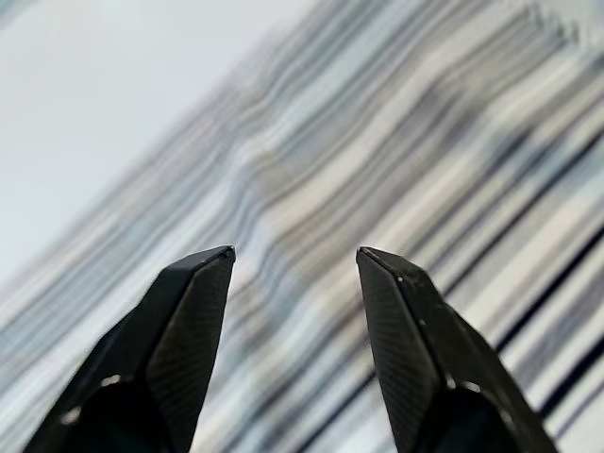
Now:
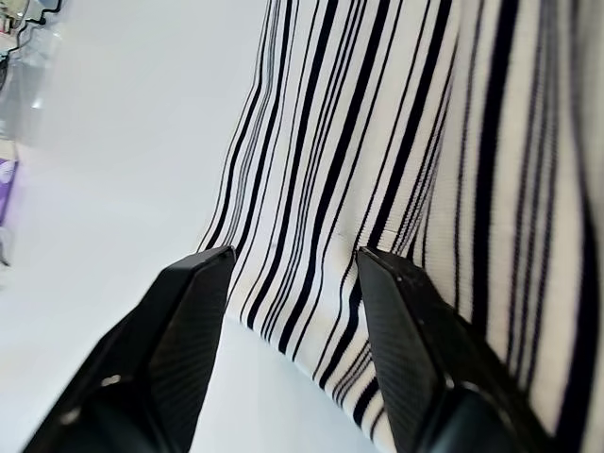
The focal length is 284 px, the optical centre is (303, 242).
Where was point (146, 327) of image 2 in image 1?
on the gripper
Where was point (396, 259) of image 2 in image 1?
on the gripper
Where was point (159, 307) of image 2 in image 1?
on the gripper
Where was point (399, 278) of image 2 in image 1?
on the gripper
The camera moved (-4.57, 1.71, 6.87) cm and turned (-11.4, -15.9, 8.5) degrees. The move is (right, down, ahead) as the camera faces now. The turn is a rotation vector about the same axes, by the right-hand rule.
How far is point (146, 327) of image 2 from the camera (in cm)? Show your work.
Match in image 1: it moves with the camera, so can't triangulate
Depth: about 5.8 cm
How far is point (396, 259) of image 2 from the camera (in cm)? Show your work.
Match in image 1: it moves with the camera, so can't triangulate
Depth: about 8.0 cm
